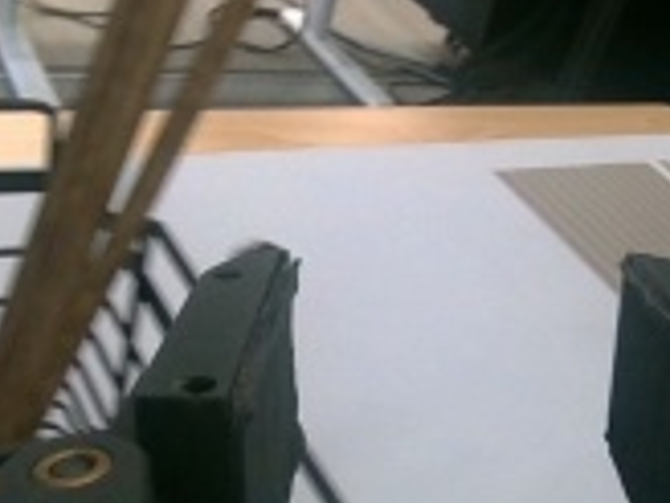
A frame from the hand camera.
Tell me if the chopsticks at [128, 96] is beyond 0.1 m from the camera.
Yes.
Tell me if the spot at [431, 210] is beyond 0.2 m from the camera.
Yes.
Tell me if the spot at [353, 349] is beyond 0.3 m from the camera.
Yes.
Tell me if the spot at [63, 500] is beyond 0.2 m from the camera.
No.
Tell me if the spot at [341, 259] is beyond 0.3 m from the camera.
Yes.
